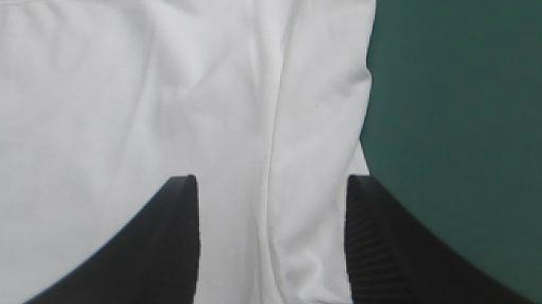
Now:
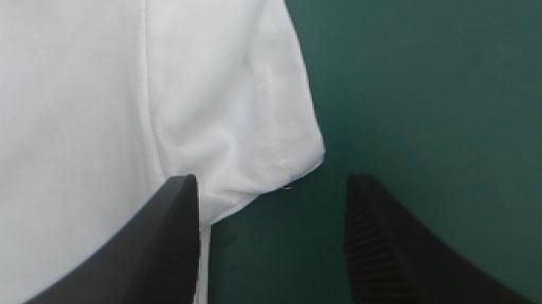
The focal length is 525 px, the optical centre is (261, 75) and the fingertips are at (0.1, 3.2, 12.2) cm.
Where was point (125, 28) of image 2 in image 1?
[253, 168]
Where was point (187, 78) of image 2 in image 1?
[296, 206]
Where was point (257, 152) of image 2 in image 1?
[339, 272]
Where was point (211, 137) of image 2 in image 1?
[306, 256]
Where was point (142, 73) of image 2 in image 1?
[264, 200]
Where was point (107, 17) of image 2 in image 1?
[240, 160]
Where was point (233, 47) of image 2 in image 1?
[329, 187]
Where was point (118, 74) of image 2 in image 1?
[246, 200]
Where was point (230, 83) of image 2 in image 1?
[323, 216]
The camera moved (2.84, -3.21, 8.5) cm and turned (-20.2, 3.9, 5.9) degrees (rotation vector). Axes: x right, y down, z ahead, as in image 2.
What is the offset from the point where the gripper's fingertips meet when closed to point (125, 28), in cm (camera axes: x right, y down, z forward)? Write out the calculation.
Match in image 1: (253, 168)
Lens distortion: small
Without the rotation = (253, 168) rotated by (20.2, -3.9, -5.9) degrees = (217, -17)
Shift in x = 217 - 125 = 92 px
Pixels from centre = 217 - 261 = -44 px
Depth = (focal length × move right - pixels from centre × move ahead) / shift = (525 × 2.84 - (-44) × 8.5) / 92 = (1491 - (-374)) / 92 = 1865 / 92 = 20.3 cm
Right of the camera = (x - centre x) × depth / focal length = (125 - 261) × 20.3 / 525 = -5.3 cm
Down from the camera = (y - centre y) × depth / focal length = (28 - 75) × 20.3 / 525 = -1.8 cm
From the fingertips = (right, down, depth) - fingertips = (-5.3, -1.8, 20.3) - (0.1, 3.2, 12.2) = (-5.4, -5.0, 8.1) cm
Between the fingers? no
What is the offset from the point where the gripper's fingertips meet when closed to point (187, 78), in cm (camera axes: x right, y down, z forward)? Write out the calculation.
Match in image 1: (296, 206)
Lens distortion: small
Without the rotation = (296, 206) rotated by (20.2, -3.9, -5.9) degrees = (263, 16)
Shift in x = 263 - 187 = 76 px
Pixels from centre = 263 - 261 = 2 px
Depth = (focal length × move right - pixels from centre × move ahead) / shift = (525 × 2.84 - 2 × 8.5) / 76 = (1491 - 17) / 76 = 1474 / 76 = 19.4 cm
Right of the camera = (x - centre x) × depth / focal length = (187 - 261) × 19.4 / 525 = -2.7 cm
Down from the camera = (y - centre y) × depth / focal length = (78 - 75) × 19.4 / 525 = 0.1 cm
From the fingertips = (right, down, depth) - fingertips = (-2.7, 0.1, 19.4) - (0.1, 3.2, 12.2) = (-2.8, -3.1, 7.2) cm
Between the fingers? no
